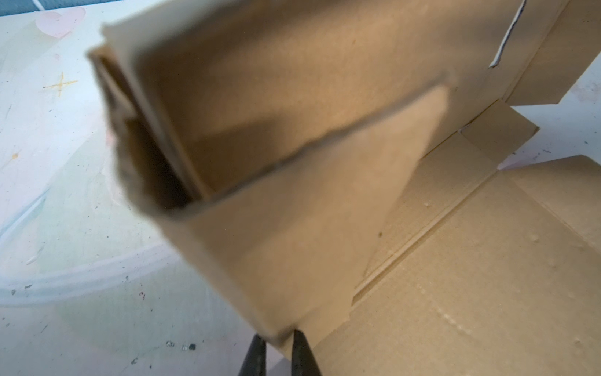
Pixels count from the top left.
1. So how far is the spot at pixel (151,358) from the spot at pixel (498,282) (cm)? Answer in a sentence.
In the real scene, the spot at pixel (151,358) and the spot at pixel (498,282) are separated by 21.8 centimetres, point to point.
2. What is the depth value of the spot at pixel (554,221) (cm)? Answer in a sentence.
From the lens, the spot at pixel (554,221) is about 18.9 centimetres away.
3. If you stretched a string from the spot at pixel (411,300) straight to the spot at pixel (554,221), how long would it be (cm)? Answer in a sentence.
The direct distance between the spot at pixel (411,300) and the spot at pixel (554,221) works out to 11.9 centimetres.
4. quick check: the spot at pixel (5,161) or the spot at pixel (151,358) closer to cam? Answer in a sentence.
Of the spot at pixel (5,161) and the spot at pixel (151,358), nearest the camera position is the spot at pixel (151,358).
5. Depth ordering question: the spot at pixel (498,282) in front of the spot at pixel (88,324) relative to the camera? (Y/N)
N
6. What's the distance to the spot at pixel (533,34) from the camera position (cm)? Answer in a sentence.
The camera sees the spot at pixel (533,34) at a depth of 17.8 centimetres.
7. Can you estimate how far the spot at pixel (533,34) is from the spot at pixel (5,161) (cm)? Answer in a sentence.
The segment joining the spot at pixel (5,161) and the spot at pixel (533,34) has a length of 39.7 centimetres.
8. What's the camera's distance to the spot at pixel (411,300) (cm)? Tell me briefly.
The depth of the spot at pixel (411,300) is 15.8 centimetres.
